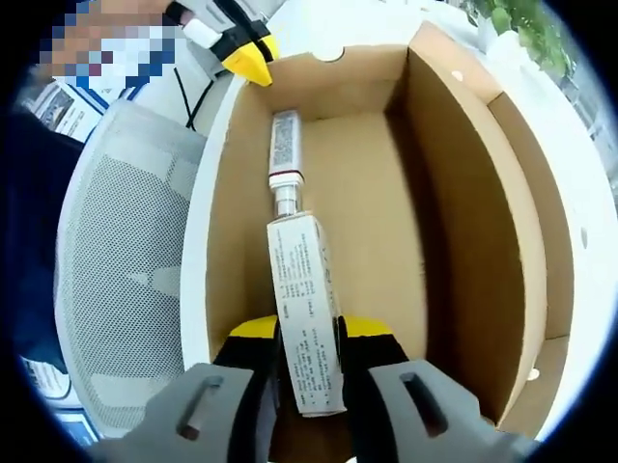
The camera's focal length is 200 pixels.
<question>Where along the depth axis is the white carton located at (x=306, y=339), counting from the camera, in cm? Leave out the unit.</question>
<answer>8.8</answer>
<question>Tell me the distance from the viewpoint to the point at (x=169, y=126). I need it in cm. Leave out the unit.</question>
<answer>21.3</answer>
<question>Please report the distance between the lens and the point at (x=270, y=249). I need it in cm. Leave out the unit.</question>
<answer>11.1</answer>
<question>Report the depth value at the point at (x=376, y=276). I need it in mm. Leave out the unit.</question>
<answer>149</answer>
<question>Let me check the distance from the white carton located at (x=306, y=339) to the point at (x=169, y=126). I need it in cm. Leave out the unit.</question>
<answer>30.7</answer>
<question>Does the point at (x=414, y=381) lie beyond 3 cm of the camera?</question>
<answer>Yep.</answer>
